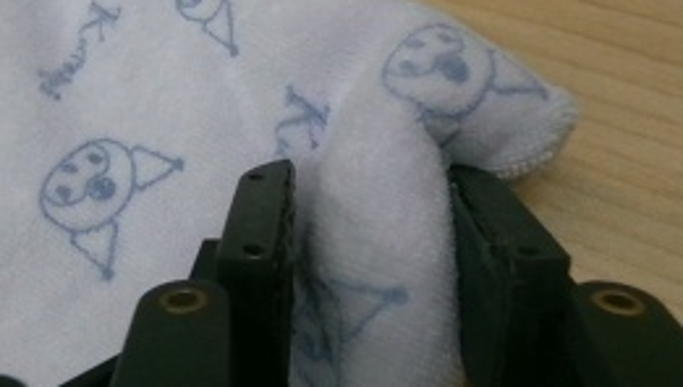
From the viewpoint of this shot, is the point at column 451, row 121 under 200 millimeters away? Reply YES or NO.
YES.
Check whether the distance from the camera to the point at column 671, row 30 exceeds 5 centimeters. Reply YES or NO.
YES.
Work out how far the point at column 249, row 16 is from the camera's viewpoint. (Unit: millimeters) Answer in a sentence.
Looking through the camera, the point at column 249, row 16 is about 95 millimeters away.
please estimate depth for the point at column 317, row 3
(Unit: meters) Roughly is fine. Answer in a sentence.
The estimated depth of the point at column 317, row 3 from the camera is 0.09 meters.
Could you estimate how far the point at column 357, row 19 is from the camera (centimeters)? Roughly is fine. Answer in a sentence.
Relative to the camera, the point at column 357, row 19 sits at a depth of 9 centimeters.
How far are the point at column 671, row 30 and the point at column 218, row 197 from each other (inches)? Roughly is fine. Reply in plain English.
Straight-line distance, the point at column 671, row 30 to the point at column 218, row 197: 4 inches.
